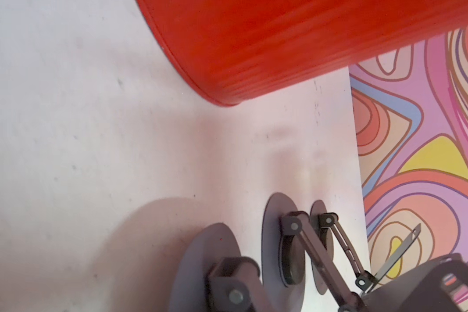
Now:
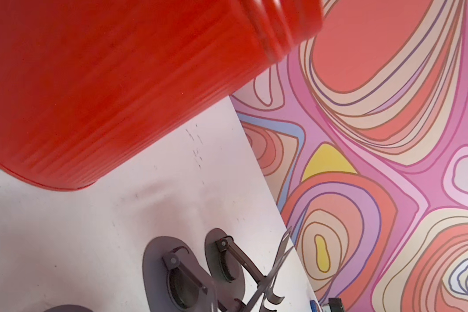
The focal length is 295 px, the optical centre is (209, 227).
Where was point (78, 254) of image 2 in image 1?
[215, 187]
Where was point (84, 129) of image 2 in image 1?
[303, 7]
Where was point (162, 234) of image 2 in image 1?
[281, 190]
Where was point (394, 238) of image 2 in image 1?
out of view
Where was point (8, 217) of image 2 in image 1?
[160, 114]
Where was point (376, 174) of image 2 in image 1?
out of view
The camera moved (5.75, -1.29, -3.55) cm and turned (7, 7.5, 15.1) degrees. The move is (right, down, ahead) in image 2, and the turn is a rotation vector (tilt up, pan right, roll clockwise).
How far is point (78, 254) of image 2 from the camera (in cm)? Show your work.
Match in image 1: (215, 187)
Lens distortion: small
With the camera's turn undone = (215, 187) rotated by (-7, -7.5, -15.1) degrees = (171, 228)
Parallax in x = 171 - 78 = 93 px
Pixels from centre = 171 - 209 = -38 px
Depth = (focal length * move right - pixels from centre * move ahead) / parallax = (295 * 5.75 - (-38) * (-3.55)) / 93 = (1696.25 - 134.9) / 93 = 1561.35 / 93 = 16.8 cm
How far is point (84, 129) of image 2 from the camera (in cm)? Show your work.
Match in image 1: (303, 7)
Lens distortion: small, but non-square pixels can throw off triangulation
Estimated depth ~ 13.4 cm
